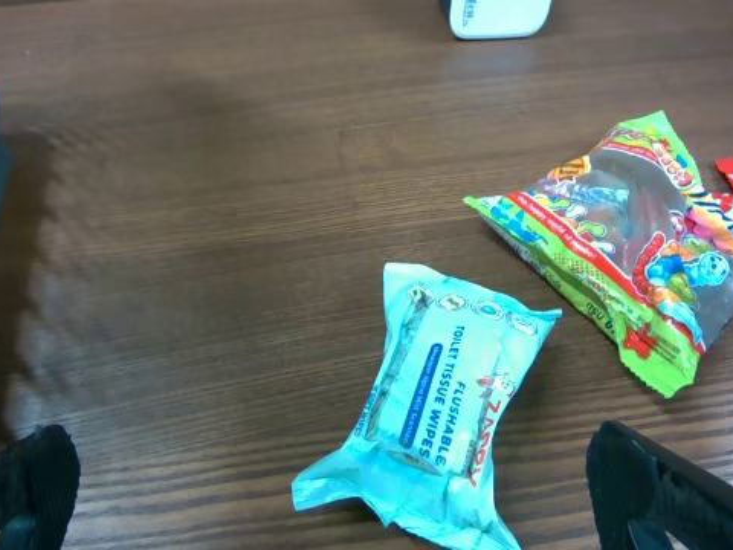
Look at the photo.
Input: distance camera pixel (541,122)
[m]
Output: ~0.375 m
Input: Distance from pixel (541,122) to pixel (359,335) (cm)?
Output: ~23.1 cm
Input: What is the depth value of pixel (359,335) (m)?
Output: ~0.252 m
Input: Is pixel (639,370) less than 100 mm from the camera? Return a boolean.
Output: false
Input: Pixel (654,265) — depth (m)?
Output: ~0.246 m
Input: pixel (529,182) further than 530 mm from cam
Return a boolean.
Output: false
